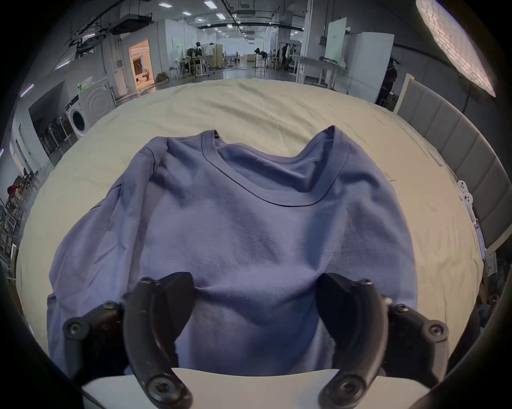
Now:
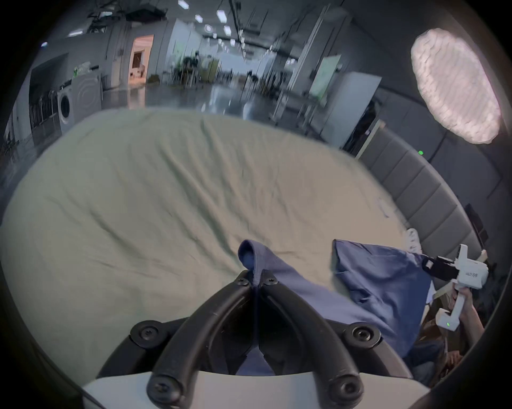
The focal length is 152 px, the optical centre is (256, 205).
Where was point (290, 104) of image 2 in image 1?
[308, 72]
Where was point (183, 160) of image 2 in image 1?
[239, 107]
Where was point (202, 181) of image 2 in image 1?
[274, 121]
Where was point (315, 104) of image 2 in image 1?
[334, 67]
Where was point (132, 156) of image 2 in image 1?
[173, 114]
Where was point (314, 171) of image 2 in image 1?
[370, 120]
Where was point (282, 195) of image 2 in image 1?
[359, 134]
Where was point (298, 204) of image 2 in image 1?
[376, 144]
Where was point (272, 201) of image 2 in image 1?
[354, 139]
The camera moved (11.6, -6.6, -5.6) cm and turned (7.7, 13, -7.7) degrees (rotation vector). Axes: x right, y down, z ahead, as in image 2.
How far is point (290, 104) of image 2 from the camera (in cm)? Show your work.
In image 1: (308, 72)
Lens distortion: too large to triangulate
Depth by eye ≈ 480.8 cm
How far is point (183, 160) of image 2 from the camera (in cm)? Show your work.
In image 1: (239, 107)
Lens distortion: too large to triangulate
Depth by eye ≈ 36.3 cm
